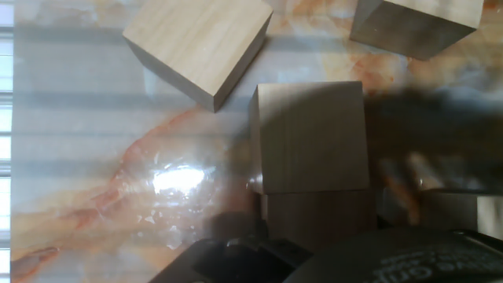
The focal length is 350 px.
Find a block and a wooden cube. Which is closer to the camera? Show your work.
Block: at (411, 27), depth ~ 22.7 cm
Wooden cube: at (306, 115), depth ~ 19.4 cm
Comparison: 19.4 < 22.7
Closer: wooden cube
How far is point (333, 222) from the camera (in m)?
0.190
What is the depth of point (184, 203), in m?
0.239
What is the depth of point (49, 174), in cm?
23.3
